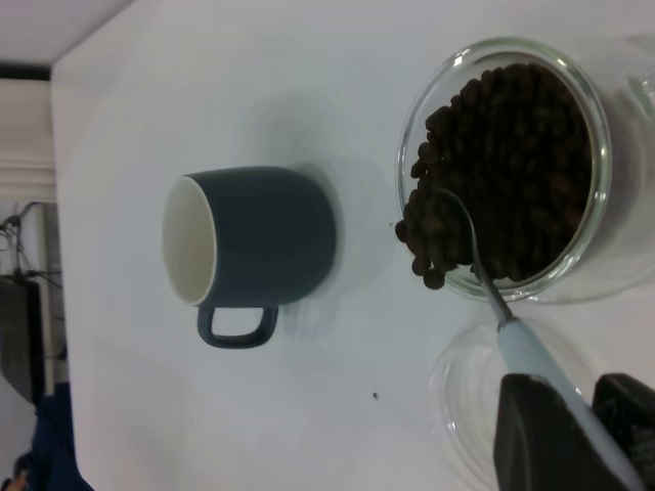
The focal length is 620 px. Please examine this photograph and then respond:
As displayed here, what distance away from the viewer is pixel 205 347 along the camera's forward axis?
0.557m

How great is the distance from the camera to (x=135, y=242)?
2.198ft

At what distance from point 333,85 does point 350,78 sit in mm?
16

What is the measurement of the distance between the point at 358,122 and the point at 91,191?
0.498m

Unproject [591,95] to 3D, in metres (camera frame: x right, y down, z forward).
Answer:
(0.076, -0.044, 0.179)

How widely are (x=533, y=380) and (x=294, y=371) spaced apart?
1.107 ft

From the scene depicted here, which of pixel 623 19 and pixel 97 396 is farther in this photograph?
pixel 97 396

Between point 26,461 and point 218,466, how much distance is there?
2.028m

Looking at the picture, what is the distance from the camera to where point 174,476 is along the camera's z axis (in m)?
0.636

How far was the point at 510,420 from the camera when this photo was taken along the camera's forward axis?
0.377 ft

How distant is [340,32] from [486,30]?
0.361ft

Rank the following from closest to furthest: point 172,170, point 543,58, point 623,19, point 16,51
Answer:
point 543,58, point 623,19, point 172,170, point 16,51

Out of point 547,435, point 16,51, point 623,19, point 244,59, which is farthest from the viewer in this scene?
point 16,51

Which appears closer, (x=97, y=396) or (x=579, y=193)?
(x=579, y=193)

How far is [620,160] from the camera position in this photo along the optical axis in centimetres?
25.1

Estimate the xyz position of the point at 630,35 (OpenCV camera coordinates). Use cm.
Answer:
(12.0, -8.5, 24.5)

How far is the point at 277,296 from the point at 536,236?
0.685 ft

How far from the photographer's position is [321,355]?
418 millimetres

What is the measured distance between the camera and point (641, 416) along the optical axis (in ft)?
0.355

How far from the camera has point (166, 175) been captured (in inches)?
23.40

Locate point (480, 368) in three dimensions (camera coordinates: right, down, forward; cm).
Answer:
(8.0, 5.9, 31.6)

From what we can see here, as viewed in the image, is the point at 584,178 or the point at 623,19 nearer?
the point at 584,178

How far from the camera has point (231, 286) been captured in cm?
35.9
